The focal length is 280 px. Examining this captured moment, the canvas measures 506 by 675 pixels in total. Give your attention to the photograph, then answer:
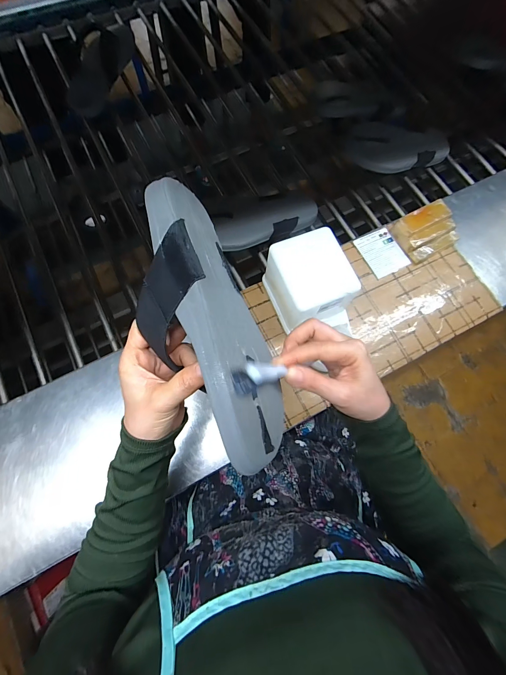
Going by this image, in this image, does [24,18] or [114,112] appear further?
[24,18]

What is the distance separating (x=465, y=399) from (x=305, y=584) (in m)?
1.389

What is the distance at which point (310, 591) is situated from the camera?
0.639 feet

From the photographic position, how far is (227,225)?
0.472m

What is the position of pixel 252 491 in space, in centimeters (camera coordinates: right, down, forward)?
(0.0, 22.3, 40.6)

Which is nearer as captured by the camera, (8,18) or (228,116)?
(8,18)

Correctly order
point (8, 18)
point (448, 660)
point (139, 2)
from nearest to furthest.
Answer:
point (448, 660)
point (8, 18)
point (139, 2)

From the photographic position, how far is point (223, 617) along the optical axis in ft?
0.612

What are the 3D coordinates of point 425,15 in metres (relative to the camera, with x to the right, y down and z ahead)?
(0.540, -1.010, 0.878)

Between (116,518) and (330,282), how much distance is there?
1.196 feet

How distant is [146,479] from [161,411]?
0.261 ft

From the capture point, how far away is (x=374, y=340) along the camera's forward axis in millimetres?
463

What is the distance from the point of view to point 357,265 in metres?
0.503

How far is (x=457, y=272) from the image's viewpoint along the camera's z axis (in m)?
0.508

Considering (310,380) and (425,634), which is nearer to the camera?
(425,634)

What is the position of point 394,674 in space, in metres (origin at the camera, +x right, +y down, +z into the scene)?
(0.075, 0.179, 0.149)

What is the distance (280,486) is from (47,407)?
36.9 cm

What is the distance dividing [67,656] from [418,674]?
0.821ft

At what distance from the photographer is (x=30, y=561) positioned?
37.0 centimetres

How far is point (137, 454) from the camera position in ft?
0.797

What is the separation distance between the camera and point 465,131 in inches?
28.16

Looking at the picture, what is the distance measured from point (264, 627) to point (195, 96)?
137.1cm

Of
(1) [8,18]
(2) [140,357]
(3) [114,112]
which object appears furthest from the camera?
(1) [8,18]
